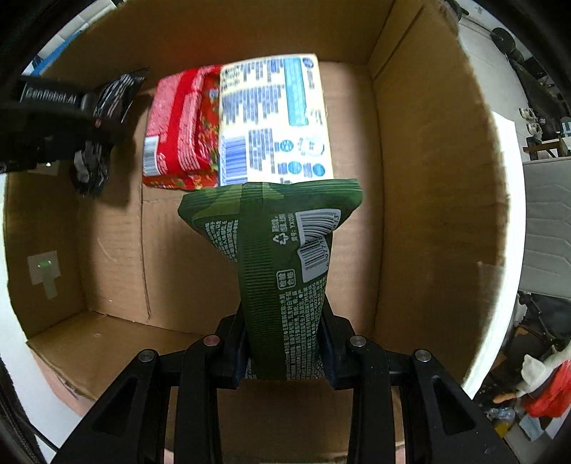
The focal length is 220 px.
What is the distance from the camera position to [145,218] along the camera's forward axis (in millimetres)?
159

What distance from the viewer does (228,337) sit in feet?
0.264

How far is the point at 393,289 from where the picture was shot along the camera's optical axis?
13.4 cm

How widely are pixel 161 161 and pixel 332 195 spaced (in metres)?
0.117

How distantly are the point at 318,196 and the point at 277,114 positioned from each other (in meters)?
0.057

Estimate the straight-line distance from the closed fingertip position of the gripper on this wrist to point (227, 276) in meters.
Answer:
0.055

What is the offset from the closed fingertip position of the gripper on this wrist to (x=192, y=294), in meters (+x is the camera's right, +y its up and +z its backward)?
(-0.075, -0.006, -0.034)

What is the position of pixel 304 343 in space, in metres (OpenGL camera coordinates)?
(0.008, -0.041, -0.083)

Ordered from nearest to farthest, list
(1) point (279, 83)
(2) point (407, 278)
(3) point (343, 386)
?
(3) point (343, 386), (1) point (279, 83), (2) point (407, 278)

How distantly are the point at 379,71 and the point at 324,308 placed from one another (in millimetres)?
169

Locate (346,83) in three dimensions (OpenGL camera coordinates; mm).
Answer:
(49, 123, -134)

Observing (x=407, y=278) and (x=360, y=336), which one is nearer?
(x=360, y=336)

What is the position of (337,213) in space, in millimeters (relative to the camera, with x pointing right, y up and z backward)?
(18, 10, -73)

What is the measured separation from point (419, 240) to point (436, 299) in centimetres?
3.4

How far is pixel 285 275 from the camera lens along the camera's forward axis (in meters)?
0.072

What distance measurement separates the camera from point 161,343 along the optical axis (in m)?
0.149

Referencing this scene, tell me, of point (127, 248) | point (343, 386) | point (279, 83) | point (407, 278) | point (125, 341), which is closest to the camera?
point (343, 386)

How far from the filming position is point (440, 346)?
0.077 metres

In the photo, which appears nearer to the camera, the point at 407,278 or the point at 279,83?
the point at 279,83

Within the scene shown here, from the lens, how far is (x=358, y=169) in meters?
0.144

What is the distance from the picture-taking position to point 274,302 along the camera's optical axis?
0.075m

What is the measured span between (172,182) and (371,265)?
159 mm

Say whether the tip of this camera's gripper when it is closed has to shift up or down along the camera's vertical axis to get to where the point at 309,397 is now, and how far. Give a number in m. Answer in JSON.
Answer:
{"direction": "down", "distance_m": 0.057}

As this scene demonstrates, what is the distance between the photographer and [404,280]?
0.121 m

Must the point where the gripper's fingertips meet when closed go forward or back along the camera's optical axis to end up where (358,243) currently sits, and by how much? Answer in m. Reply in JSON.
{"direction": "forward", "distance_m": 0.022}
